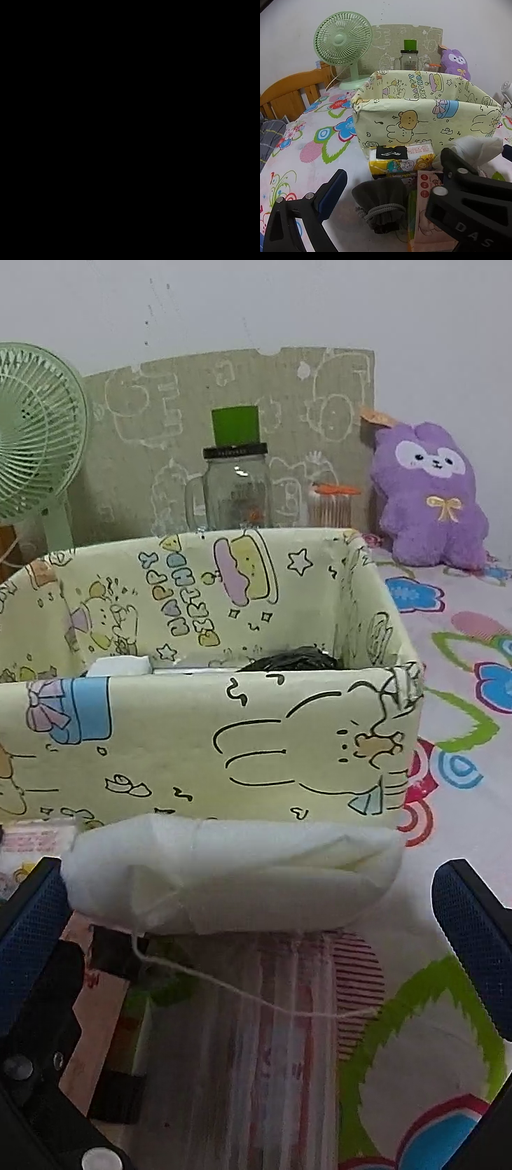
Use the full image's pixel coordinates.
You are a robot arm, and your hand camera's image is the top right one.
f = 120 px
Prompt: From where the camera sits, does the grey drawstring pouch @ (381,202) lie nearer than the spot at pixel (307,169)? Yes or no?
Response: yes

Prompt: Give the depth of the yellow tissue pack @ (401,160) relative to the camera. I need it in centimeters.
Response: I'd say 12.3 centimeters.

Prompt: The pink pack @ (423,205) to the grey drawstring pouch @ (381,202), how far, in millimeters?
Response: 40 millimeters or so.

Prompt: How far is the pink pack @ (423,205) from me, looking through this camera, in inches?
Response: 3.7 inches from the camera.

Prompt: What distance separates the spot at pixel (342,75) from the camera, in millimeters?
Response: About 596 millimeters from the camera.

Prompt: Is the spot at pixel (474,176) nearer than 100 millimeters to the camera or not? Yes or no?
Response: yes

